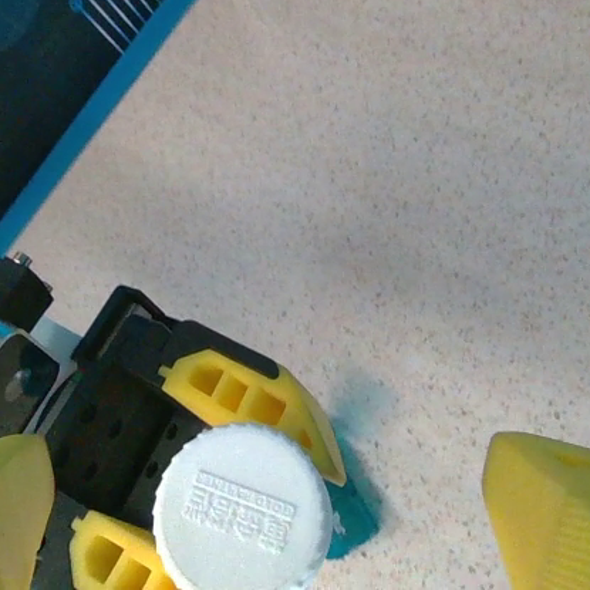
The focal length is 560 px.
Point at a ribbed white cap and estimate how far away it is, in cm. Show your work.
Location: (242, 501)
Edge pixels: (155, 506), (330, 506)
Apparent size = 330 - 155 = 175 px
Actual size ≈ 4.1 cm
Distance = focal length × actual size / apparent size = 560 × 4.1 / 175 = 13.1 cm
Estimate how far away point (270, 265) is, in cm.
52.1
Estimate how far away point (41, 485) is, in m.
0.09
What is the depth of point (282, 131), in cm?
58.2
